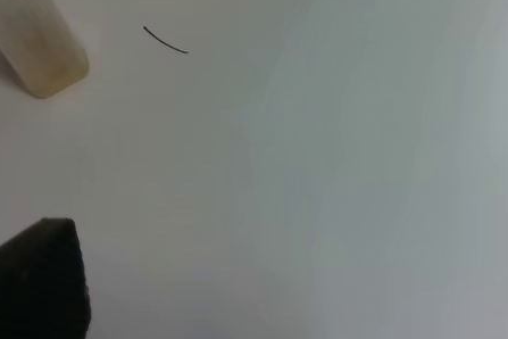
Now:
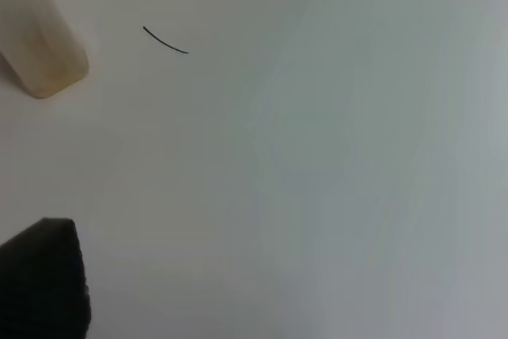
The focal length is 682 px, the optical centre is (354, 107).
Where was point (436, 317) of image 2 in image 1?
[436, 318]
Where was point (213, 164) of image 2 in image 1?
[213, 164]
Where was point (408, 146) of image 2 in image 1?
[408, 146]
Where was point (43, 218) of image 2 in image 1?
[43, 219]
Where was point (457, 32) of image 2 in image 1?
[457, 32]
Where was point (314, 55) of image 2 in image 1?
[314, 55]
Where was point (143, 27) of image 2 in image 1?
[144, 27]
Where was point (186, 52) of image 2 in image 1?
[187, 52]
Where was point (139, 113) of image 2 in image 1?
[139, 113]
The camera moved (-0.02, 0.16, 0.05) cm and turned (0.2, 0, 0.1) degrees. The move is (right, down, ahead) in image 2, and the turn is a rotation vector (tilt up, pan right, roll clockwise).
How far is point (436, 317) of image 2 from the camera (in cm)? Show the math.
Same point in image 1: (436, 318)
Lens distortion: small
With the camera's turn undone = (436, 318) rotated by (-0.2, 0, -0.1) degrees = (436, 320)
Shift in y = 320 - 317 = 3 px, too small to triangulate
Depth by eye ≈ 34.8 cm
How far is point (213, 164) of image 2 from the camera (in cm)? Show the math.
Same point in image 1: (213, 164)
Lens distortion: small
With the camera's turn undone = (213, 164) rotated by (-0.2, 0, -0.1) degrees = (213, 167)
Shift in y = 167 - 164 = 3 px, too small to triangulate
Depth by eye ≈ 39.9 cm
